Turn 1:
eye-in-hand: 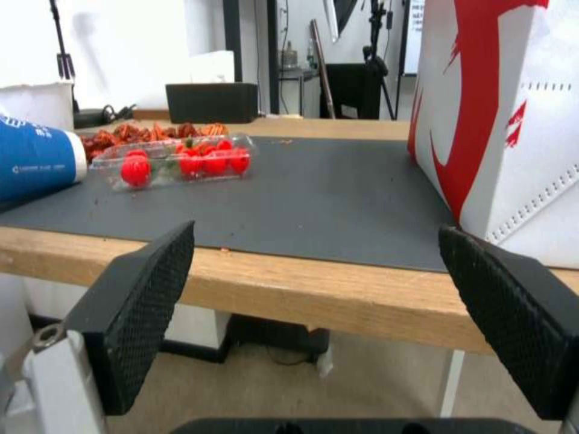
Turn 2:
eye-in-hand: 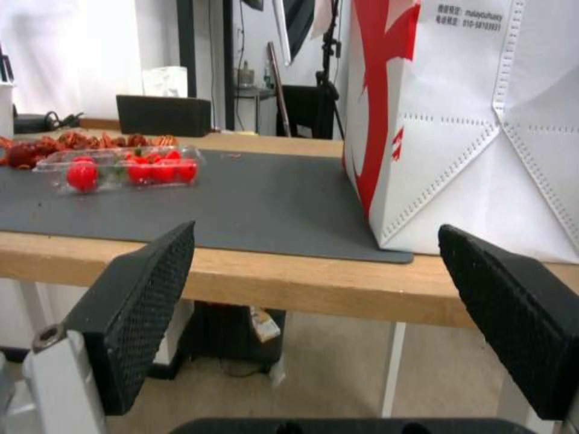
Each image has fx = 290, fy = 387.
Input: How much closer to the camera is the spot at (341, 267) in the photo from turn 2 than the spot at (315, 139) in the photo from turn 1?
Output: 343 mm.
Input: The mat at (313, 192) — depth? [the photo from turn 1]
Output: Approx. 347 mm.
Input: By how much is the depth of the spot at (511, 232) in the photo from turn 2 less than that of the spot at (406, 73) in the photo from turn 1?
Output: 2083 mm.
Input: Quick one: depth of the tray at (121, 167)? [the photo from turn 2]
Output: Approx. 395 mm.
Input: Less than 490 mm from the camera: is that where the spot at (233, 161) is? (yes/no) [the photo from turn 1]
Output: Yes.
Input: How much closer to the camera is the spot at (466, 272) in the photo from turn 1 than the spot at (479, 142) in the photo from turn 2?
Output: 142 mm.
